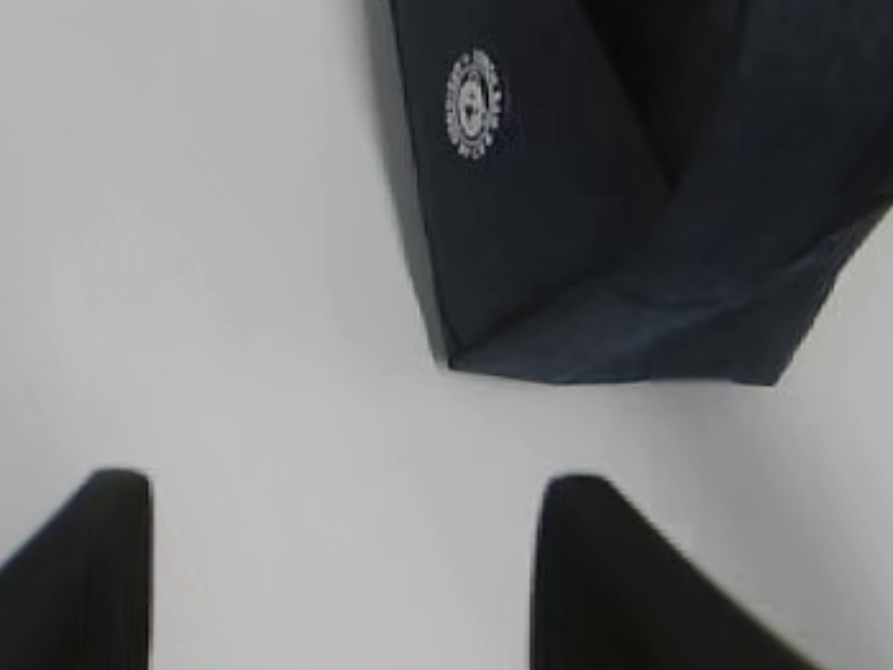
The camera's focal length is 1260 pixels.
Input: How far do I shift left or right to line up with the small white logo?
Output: 4.2cm to the right to line up with the small white logo.
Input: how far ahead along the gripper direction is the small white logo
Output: 26.7cm in the pointing direction.
